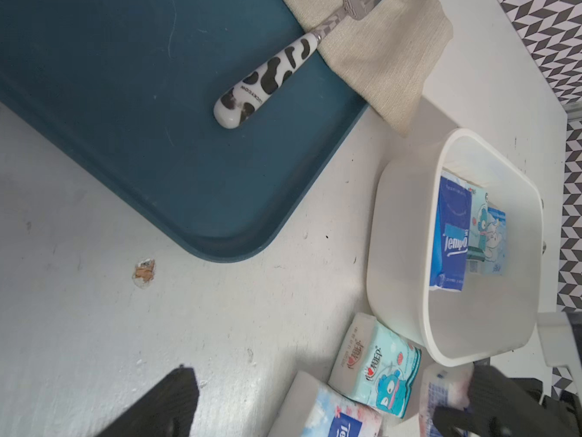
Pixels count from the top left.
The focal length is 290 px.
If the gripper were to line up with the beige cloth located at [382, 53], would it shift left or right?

right

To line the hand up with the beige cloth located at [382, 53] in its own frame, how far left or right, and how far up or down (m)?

right by 0.053 m, up by 0.085 m

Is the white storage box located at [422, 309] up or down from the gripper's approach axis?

down

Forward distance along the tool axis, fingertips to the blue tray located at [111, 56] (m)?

0.085 m

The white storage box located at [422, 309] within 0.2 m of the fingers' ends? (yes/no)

yes

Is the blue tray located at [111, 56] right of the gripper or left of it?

left

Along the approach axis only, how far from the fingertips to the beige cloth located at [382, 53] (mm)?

187 mm

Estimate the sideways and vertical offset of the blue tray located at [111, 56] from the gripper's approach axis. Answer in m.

left by 0.093 m, up by 0.085 m

